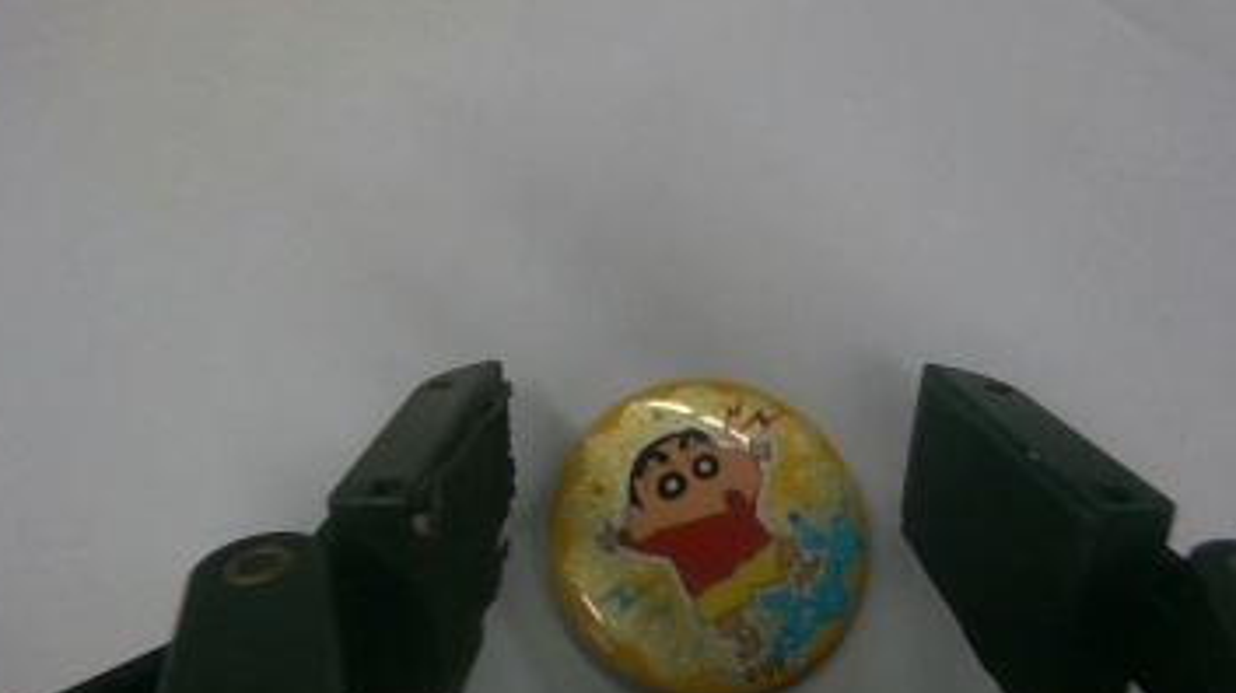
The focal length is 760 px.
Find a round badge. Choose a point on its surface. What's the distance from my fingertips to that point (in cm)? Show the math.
Where the fingertips would meet: at (692, 421), depth ~ 11.2 cm
Round badge: at (709, 516), depth ~ 10.7 cm
Ahead = object depth - fingertip depth = 10.7 - 11.2 = -0.5 cm
Right of the fingertips ~ 0.2 cm
Down from the fingertips ~ 1.3 cm
Distance = sqrt(ahead**2 + right**2 + down**2) = sqrt((-0.5)**2 + 0.2**2 + 1.3**2) = 1.4 cm
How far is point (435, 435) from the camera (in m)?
0.076
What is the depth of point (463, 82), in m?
0.143
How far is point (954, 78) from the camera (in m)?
0.148
